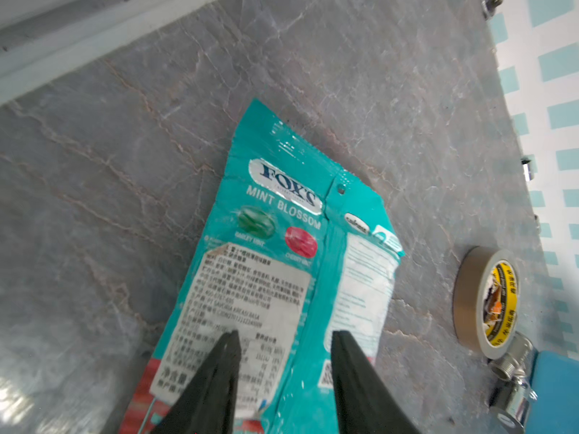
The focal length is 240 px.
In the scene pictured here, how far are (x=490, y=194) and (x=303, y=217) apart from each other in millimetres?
273

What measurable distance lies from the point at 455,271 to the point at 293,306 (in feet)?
0.68

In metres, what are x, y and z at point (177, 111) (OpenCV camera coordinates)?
(-0.049, -0.043, 0.102)

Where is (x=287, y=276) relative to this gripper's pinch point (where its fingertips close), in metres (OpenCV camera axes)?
(0.002, -0.023, 0.013)

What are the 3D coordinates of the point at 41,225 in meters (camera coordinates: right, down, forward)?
(-0.084, 0.003, 0.079)

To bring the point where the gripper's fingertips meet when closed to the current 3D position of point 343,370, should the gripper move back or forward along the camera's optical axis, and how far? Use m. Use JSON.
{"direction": "back", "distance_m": 0.017}

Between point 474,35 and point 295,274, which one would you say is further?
point 474,35

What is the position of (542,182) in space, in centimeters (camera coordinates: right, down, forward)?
(36.6, -4.7, 36.6)

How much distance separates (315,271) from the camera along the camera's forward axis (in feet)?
0.39

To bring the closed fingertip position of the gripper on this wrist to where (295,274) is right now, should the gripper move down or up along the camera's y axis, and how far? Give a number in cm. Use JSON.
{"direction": "up", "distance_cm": 2.3}

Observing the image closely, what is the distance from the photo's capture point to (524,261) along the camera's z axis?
344 millimetres

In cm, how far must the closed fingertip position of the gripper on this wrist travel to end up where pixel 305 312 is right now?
2.1

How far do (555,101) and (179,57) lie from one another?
42.2cm

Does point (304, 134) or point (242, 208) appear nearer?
point (242, 208)

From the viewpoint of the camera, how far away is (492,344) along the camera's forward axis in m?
0.25

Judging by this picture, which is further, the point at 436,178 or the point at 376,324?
the point at 436,178

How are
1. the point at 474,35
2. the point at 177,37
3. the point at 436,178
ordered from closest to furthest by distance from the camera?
the point at 177,37 < the point at 436,178 < the point at 474,35

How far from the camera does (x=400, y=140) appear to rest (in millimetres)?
191

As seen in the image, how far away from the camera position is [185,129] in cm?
10.4

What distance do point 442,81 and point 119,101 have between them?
0.826 ft

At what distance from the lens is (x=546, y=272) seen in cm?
39.6

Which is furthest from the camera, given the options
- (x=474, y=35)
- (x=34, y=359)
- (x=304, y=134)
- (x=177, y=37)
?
(x=474, y=35)

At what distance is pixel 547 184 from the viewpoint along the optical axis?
1.192 feet

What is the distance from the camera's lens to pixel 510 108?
1.088ft

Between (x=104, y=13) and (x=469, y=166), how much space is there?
11.89 inches

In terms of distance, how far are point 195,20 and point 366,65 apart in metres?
0.12

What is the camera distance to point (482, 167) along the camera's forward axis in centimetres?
26.8
